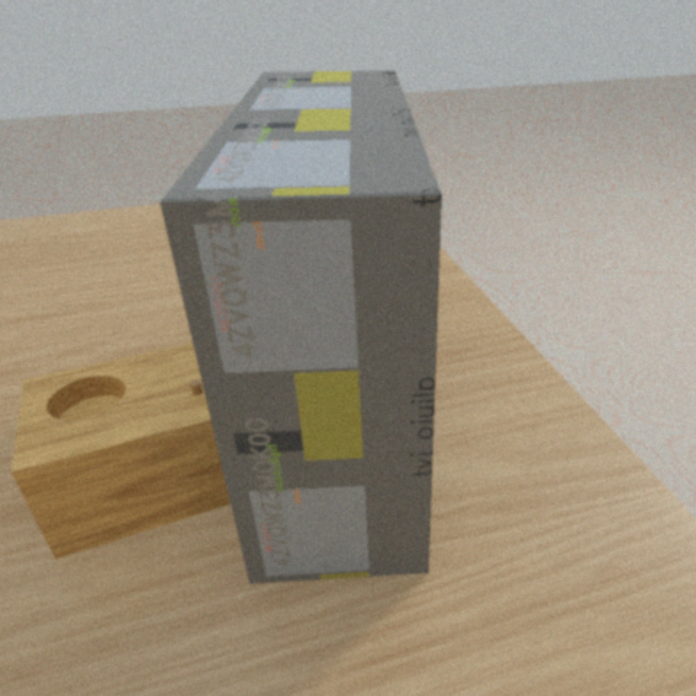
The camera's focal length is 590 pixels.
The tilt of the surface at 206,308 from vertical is 0°.
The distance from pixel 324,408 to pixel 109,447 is 4.8in.
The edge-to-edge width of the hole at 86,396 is 1.5in.
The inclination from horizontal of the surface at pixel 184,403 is 0°.
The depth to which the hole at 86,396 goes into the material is 0.6in.
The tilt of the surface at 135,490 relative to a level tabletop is 90°.
